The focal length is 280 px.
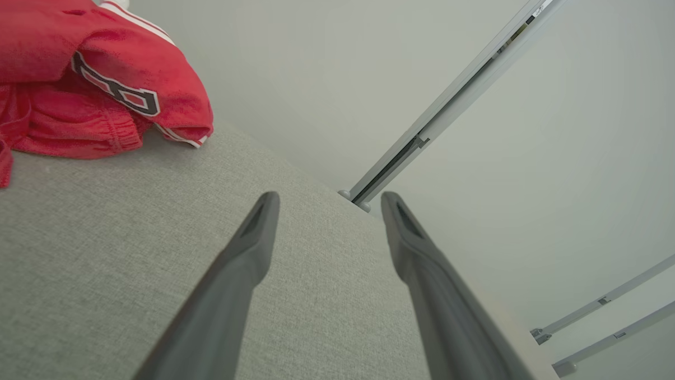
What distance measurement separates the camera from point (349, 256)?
350 mm

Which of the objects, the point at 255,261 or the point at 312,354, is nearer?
the point at 255,261

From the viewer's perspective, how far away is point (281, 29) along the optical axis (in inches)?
23.34

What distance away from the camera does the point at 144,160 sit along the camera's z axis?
25.5 cm

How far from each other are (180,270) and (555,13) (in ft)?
2.771

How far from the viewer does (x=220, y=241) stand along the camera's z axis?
24.3cm

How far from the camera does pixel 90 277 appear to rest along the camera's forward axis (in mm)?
167

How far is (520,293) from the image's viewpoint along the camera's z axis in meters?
1.023

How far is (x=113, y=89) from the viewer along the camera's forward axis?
0.656ft

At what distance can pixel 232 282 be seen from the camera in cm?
7.2

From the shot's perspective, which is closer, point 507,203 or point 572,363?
point 507,203

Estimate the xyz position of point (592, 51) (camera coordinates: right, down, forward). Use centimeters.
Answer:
(60.7, -32.9, 61.0)

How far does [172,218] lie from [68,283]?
3.19 inches

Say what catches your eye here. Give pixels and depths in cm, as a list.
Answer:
- garment [82, 82]: 20.7 cm

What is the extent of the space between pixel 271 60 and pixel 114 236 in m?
0.548

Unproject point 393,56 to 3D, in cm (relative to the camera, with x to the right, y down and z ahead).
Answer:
(12.9, -30.9, 62.0)

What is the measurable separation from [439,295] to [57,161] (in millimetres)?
278

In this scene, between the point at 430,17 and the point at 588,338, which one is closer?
the point at 430,17
